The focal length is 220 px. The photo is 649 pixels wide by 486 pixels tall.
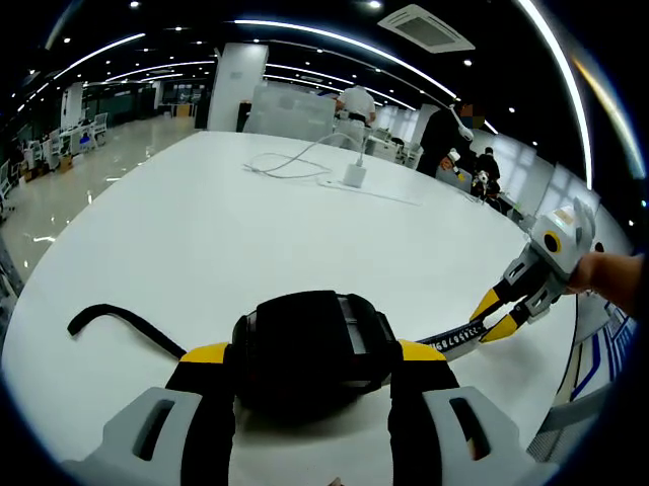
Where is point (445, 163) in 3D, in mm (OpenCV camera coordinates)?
(821, -545, 1152)

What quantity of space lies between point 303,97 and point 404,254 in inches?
39.36

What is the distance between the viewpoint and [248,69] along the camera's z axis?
9.842 ft

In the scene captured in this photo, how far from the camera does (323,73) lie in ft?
15.03

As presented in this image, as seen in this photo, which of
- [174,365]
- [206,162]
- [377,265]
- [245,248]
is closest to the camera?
[174,365]

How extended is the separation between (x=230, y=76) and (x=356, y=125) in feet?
9.88

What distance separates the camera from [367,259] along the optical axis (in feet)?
0.89

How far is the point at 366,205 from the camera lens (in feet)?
1.41

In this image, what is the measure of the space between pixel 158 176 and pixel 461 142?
5.312 feet

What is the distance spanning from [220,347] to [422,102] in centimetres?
717.3

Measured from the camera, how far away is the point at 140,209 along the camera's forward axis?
233 mm

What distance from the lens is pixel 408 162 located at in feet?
15.18

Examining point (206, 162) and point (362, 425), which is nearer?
point (362, 425)

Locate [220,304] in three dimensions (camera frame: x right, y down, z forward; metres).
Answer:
(-0.085, 0.049, 0.166)

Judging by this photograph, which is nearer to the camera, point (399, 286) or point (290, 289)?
point (290, 289)

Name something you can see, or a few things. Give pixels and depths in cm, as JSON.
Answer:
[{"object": "black tape measure case", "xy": [308, 344], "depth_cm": 7.3}]

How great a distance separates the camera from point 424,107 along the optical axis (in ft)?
15.82

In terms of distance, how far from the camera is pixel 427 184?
2.885 feet
